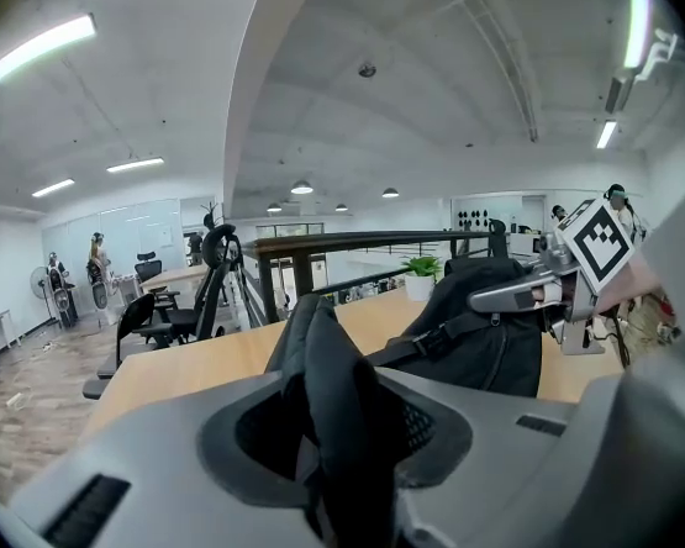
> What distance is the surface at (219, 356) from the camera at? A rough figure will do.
About 0.40 m.
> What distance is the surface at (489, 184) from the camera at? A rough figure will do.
About 4.78 m.
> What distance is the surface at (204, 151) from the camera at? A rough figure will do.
About 3.36 m.
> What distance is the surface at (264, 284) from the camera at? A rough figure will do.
About 0.68 m.
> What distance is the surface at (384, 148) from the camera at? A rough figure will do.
About 4.86 m.
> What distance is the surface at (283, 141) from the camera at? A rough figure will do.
About 3.99 m.
